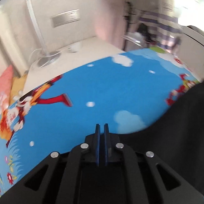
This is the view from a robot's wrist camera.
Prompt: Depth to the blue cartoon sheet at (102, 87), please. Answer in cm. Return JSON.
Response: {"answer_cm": 23.1}

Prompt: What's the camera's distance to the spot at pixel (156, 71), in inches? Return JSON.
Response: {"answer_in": 10.1}

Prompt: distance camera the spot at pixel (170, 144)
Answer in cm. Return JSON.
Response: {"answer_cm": 10.4}

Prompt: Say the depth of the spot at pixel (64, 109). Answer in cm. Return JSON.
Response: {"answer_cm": 20.5}

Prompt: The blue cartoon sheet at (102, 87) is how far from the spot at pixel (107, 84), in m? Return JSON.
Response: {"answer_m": 0.015}

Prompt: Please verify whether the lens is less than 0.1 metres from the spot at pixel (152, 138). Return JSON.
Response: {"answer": false}

